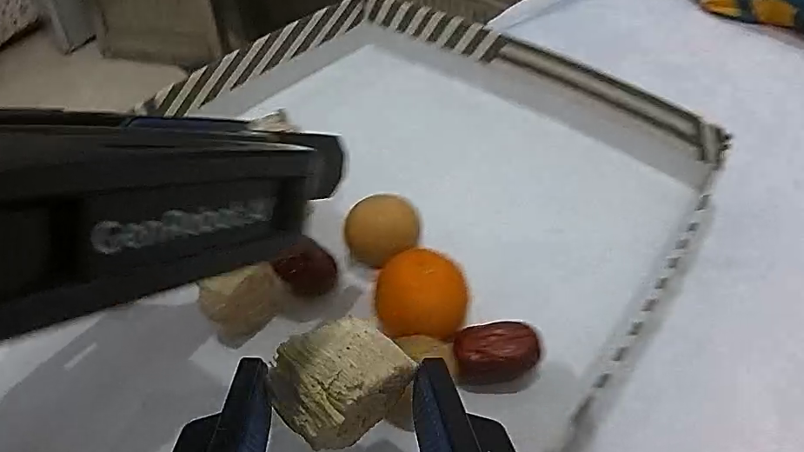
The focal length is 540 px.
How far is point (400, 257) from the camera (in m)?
0.170
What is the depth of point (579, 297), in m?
0.179
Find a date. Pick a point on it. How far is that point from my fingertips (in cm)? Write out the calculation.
Where the fingertips would meet: at (336, 387), depth ≈ 12.9 cm
Date: at (499, 350), depth ≈ 15.2 cm
Forward = object depth − fingertip depth = 15.2 − 12.9 = 2.3 cm
Right of the fingertips ≈ 4.9 cm
Down from the fingertips ≈ -0.3 cm
Distance = √(forward² + right² + down²) = √(2.3² + 4.9² + (-0.3)²) = 5.4 cm
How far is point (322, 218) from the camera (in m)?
0.221
